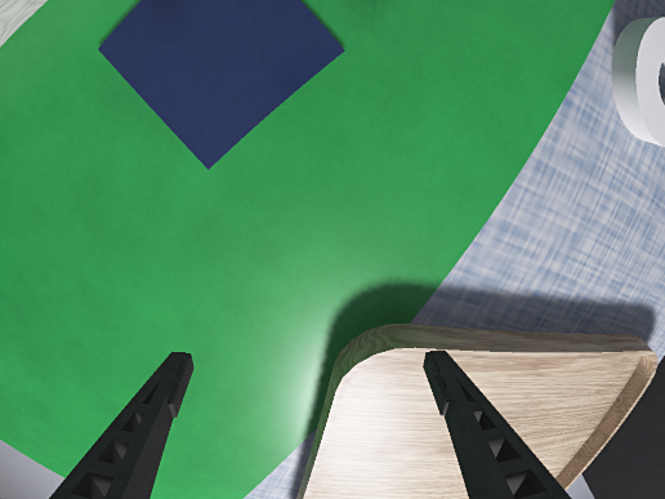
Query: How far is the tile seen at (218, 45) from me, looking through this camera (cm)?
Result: 13.8 cm
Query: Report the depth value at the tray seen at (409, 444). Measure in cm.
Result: 24.1 cm
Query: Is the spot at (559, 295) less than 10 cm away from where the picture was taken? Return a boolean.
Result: false
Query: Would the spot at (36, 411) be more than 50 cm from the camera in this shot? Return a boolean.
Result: false
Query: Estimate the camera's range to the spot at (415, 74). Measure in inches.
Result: 5.9 in
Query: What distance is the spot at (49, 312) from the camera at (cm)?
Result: 18.8 cm
